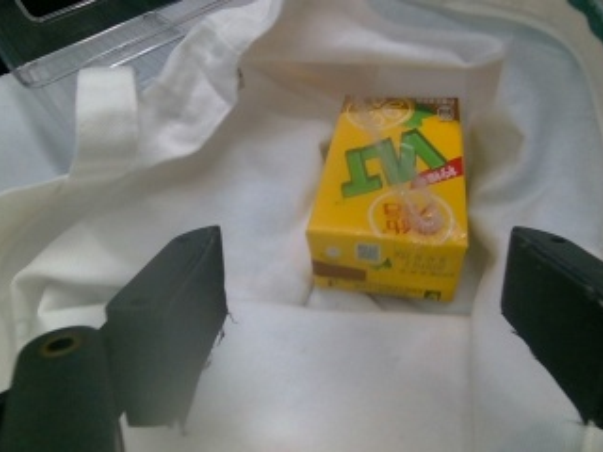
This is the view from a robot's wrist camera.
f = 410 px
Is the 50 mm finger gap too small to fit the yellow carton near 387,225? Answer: yep
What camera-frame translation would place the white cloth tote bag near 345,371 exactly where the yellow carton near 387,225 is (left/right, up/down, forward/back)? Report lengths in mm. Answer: 17 mm to the right, 56 mm up and 11 mm forward
